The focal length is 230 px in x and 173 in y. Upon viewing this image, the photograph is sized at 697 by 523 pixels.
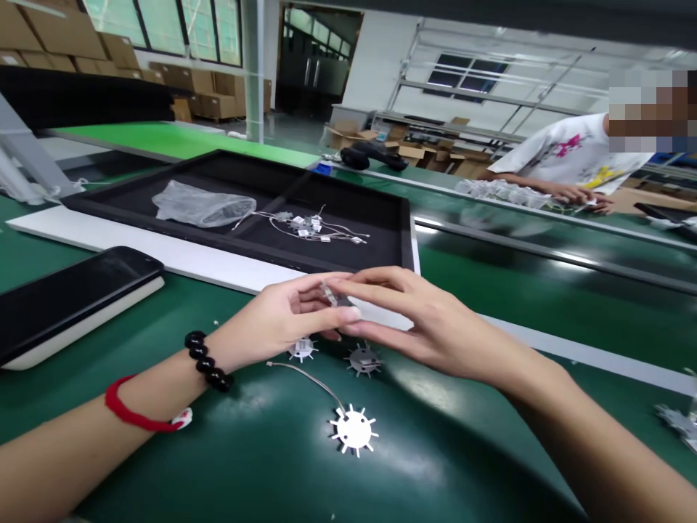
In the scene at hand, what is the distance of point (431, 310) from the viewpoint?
0.16m

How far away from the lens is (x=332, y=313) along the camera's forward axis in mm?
171

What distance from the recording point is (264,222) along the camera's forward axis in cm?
37.6

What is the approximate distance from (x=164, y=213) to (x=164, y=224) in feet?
0.11

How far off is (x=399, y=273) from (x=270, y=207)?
0.34m

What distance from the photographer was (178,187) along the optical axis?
36.1 cm

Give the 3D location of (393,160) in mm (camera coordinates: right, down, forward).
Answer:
(165, -507, 891)

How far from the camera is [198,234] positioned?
30.4 centimetres

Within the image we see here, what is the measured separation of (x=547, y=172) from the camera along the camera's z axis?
3.664 feet

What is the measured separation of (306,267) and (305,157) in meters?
0.66

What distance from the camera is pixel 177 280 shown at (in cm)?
26.8

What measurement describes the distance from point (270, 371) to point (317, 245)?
23.8 centimetres

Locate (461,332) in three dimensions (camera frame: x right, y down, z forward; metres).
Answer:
(0.073, 0.063, 0.165)

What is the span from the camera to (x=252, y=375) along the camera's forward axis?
0.22 meters

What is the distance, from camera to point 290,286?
18.8cm

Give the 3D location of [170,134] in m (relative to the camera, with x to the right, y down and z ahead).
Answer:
(-0.634, -0.602, 0.705)

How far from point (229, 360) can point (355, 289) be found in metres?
0.11

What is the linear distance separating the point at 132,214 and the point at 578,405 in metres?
0.54
